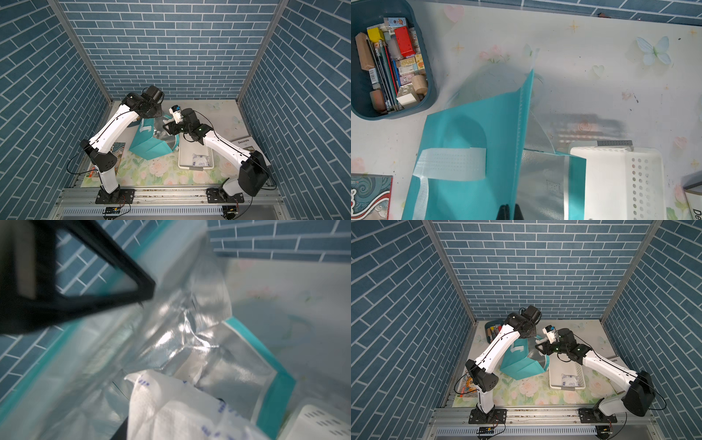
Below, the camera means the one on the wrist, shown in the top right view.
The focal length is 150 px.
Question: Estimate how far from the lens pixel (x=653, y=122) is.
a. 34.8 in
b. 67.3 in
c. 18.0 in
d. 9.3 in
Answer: c. 18.0 in

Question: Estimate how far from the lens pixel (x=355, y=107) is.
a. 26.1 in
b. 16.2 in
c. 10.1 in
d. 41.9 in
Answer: c. 10.1 in

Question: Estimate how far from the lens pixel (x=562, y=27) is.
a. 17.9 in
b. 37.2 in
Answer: a. 17.9 in

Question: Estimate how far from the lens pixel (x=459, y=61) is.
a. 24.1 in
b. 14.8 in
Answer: b. 14.8 in

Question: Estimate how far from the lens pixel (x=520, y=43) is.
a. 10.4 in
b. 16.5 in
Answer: b. 16.5 in

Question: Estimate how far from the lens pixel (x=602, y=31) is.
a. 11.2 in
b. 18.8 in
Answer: b. 18.8 in

